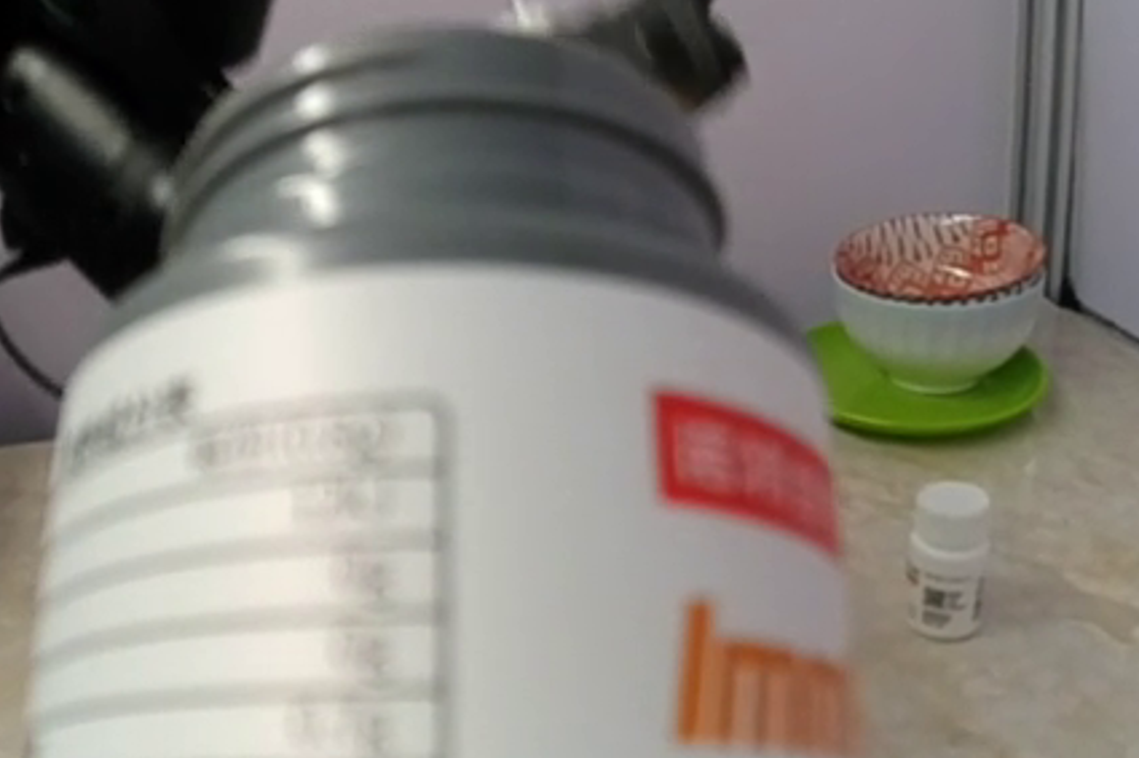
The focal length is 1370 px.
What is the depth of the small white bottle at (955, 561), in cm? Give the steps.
Real size ≈ 3.1 cm
Opposite edges: (909, 561), (987, 561)
Size in pixels = 987 − 909 = 78 px
Distance = focal length × real size ÷ size in pixels = 1370 × 3.1 ÷ 78 = 54.4 cm
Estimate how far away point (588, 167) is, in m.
0.08
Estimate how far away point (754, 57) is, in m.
0.84
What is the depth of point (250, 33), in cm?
31.2
